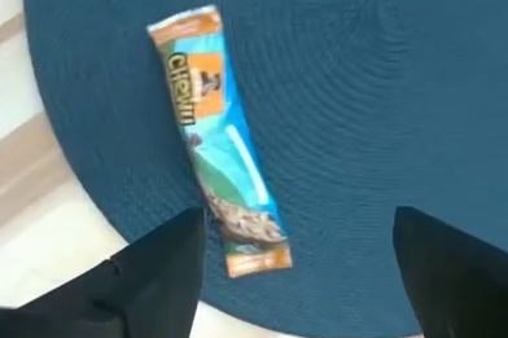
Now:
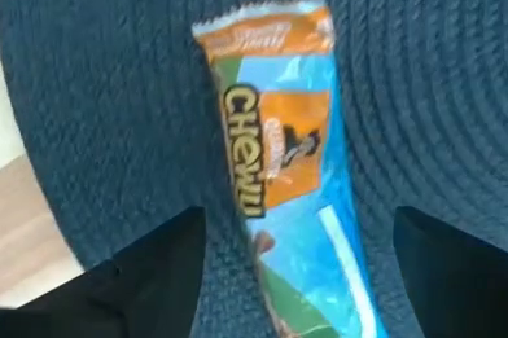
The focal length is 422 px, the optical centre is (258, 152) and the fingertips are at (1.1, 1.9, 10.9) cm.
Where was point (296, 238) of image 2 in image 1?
[215, 139]
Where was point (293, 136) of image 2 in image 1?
[206, 77]
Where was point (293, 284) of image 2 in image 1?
[217, 166]
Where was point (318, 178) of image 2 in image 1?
[223, 105]
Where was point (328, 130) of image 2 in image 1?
[225, 75]
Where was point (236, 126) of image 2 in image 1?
[175, 75]
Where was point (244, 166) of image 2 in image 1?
[181, 96]
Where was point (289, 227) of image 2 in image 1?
[210, 134]
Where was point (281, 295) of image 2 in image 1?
[209, 173]
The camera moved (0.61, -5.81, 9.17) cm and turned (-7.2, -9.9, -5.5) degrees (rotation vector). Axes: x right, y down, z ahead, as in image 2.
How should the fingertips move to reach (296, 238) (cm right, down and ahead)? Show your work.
In image 1: (215, 139)
Lens distortion: small
Without the rotation = (215, 139) rotated by (7.2, 9.9, 5.5) degrees = (292, 85)
Parallax in y = 85 − 238 = -153 px
Pixels from centre = 85 − 152 = -67 px
Depth = (focal length × move down − pixels from centre × move ahead) ÷ parallax = (422 × (-5.81) − (-67) × 9.17) ÷ (-153) = (-2451.82 − (-614.39)) ÷ (-153) = -1837.43 ÷ (-153) = 12.0 cm
Right of the camera = (x − centre x) × depth ÷ focal length = (296 − 258) × 12.0 ÷ 422 = 1.1 cm
Down from the camera = (y − centre y) × depth ÷ focal length = (238 − 152) × 12.0 ÷ 422 = 2.4 cm
Offset = (right, down, depth) − fingertips = (1.1, 2.4, 12.0) − (1.1, 1.9, 10.9) = (0.0, 0.5, 1.1) cm
Between the fingers? maybe
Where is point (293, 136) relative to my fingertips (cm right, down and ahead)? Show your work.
In image 1: (206, 77)
Lens distortion: small
Without the rotation = (206, 77) rotated by (7.2, 9.9, 5.5) degrees = (289, 20)
Parallax in y = 20 − 136 = -116 px
Pixels from centre = 20 − 152 = -132 px
Depth = (focal length × move down − pixels from centre × move ahead) ÷ parallax = (422 × (-5.81) − (-132) × 9.17) ÷ (-116) = (-2451.82 − (-1210.44)) ÷ (-116) = -1241.38 ÷ (-116) = 10.7 cm
Right of the camera = (x − centre x) × depth ÷ focal length = (293 − 258) × 10.7 ÷ 422 = 0.9 cm
Down from the camera = (y − centre y) × depth ÷ focal length = (136 − 152) × 10.7 ÷ 422 = -0.4 cm
Offset = (right, down, depth) − fingertips = (0.9, -0.4, 10.7) − (1.1, 1.9, 10.9) = (-0.2, -2.3, -0.2) cm
Between the fingers? no
